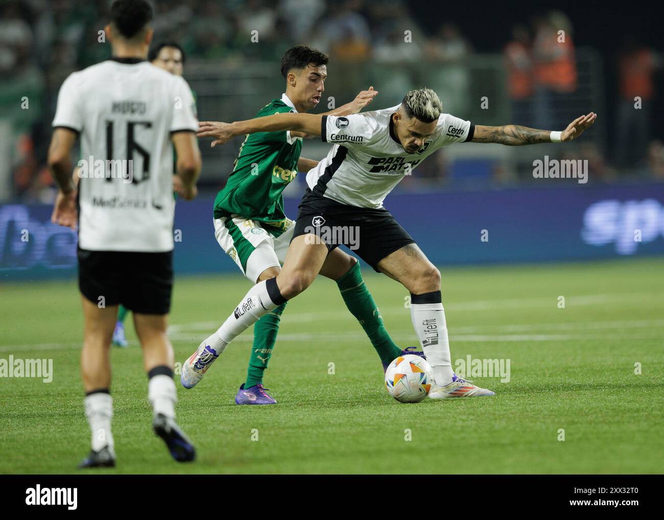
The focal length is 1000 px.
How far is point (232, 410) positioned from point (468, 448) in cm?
204

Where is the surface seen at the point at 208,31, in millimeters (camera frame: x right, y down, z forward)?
(-2565, -4722, 20766)

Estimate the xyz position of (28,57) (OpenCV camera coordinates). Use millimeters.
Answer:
(-6055, -4028, 20000)

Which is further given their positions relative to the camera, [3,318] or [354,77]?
[354,77]

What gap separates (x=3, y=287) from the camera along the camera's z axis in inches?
683

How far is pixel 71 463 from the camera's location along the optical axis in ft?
16.6

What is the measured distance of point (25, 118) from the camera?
19250 mm

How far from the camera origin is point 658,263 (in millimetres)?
18188

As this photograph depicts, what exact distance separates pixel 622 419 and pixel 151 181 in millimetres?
3005

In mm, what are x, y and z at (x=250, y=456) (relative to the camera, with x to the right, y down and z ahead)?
(-415, 1001, 5113)

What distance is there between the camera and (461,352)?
915 cm

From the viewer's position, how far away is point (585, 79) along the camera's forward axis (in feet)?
68.6

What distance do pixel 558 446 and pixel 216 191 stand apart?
46.4 feet

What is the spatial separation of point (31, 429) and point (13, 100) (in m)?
14.4

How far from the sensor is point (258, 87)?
766 inches

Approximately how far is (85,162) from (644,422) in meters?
3.39

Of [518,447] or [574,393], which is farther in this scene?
[574,393]

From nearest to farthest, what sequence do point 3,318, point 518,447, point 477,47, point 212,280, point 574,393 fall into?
point 518,447 < point 574,393 < point 3,318 < point 212,280 < point 477,47

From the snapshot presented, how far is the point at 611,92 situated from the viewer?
23781 millimetres

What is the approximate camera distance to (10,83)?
1952 centimetres

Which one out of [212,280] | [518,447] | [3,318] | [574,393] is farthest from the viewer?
[212,280]

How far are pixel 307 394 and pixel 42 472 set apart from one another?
265 cm

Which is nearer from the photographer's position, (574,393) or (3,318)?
(574,393)
